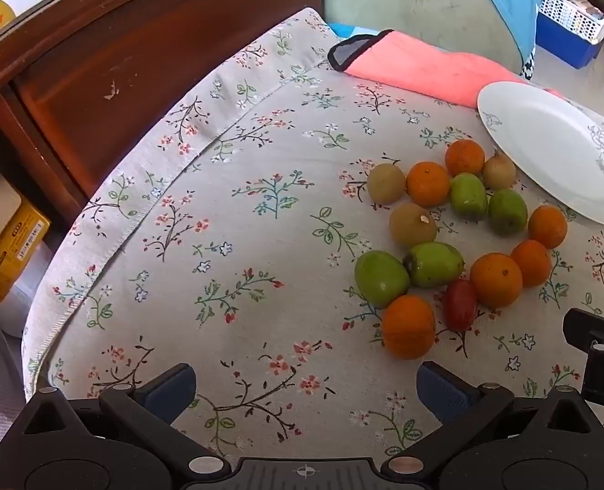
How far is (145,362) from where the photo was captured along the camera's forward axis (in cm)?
18.2

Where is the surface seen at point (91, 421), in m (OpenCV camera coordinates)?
(-0.061, 0.049, 0.074)

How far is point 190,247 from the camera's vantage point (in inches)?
9.01

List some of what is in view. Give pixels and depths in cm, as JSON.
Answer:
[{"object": "floral tablecloth", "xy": [238, 252], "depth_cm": 22.1}, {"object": "dark wooden cabinet", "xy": [114, 74], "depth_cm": 22.0}]

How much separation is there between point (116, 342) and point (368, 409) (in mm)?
160

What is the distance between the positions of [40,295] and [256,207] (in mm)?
181

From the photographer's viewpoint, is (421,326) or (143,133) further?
(143,133)

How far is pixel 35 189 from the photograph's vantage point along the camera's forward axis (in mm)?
308

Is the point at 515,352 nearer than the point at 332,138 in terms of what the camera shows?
Yes

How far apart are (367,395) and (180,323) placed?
0.12m

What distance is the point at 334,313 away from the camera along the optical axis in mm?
193

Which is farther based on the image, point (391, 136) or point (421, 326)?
point (391, 136)

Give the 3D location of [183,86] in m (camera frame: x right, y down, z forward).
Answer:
(-0.112, -0.155, 0.289)

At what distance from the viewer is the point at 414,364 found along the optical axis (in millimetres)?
172

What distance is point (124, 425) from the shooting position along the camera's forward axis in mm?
69

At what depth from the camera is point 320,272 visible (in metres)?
0.21

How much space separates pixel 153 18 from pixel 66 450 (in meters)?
0.30

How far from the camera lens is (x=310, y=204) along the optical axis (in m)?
0.24
